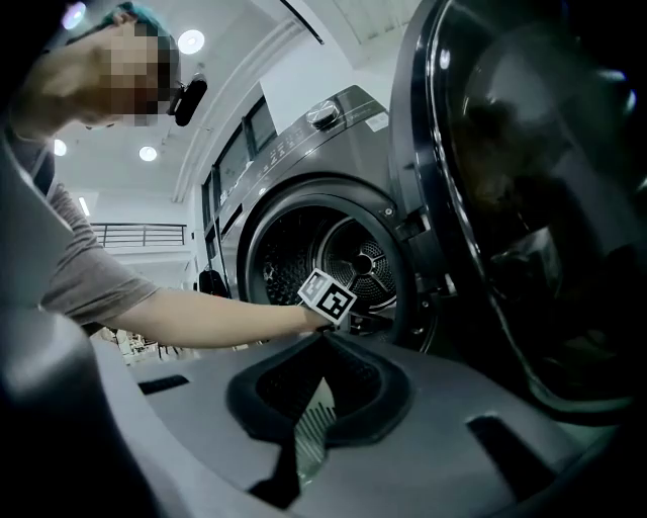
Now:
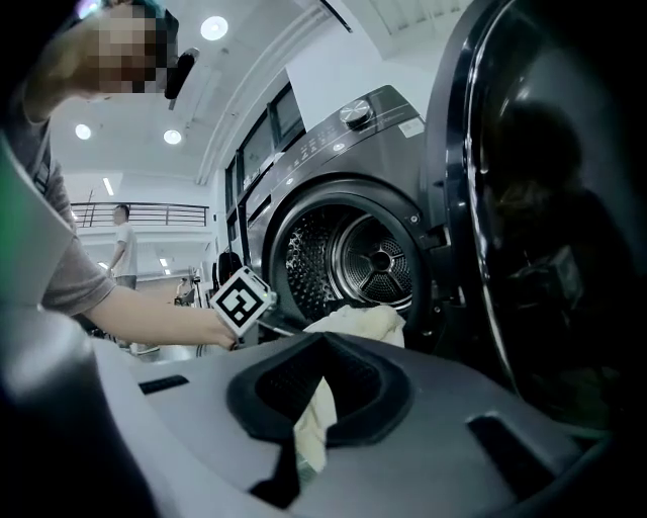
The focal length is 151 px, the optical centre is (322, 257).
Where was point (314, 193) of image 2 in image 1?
[285, 197]
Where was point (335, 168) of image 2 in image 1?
[304, 169]
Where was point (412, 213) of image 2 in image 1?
[387, 206]
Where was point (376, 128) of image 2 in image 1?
[343, 126]
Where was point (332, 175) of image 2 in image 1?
[301, 177]
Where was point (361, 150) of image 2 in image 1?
[329, 148]
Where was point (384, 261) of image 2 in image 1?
[366, 264]
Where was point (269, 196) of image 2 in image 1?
[240, 206]
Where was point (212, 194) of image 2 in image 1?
[190, 212]
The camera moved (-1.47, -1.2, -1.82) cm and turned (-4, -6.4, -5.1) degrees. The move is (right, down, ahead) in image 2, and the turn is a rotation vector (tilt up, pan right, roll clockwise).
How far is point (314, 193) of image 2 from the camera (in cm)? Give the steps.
Match in image 1: (285, 197)
Lens distortion: small
Without the rotation = (285, 197) rotated by (4, 6.4, 5.1) degrees = (308, 183)
Disparity in y = 183 − 193 = -10 px
Pixels from centre = 183 − 257 = -74 px
Depth = (focal length × move down − pixels from centre × move ahead) / disparity = (151 × (-1.2) − (-74) × (-1.82)) / (-10) = (-181.2 − 134.68) / (-10) = -315.88 / (-10) = 31.6 cm
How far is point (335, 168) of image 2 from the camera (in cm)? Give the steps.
Match in image 1: (304, 169)
Lens distortion: too large to triangulate
Depth ≈ 26.9 cm
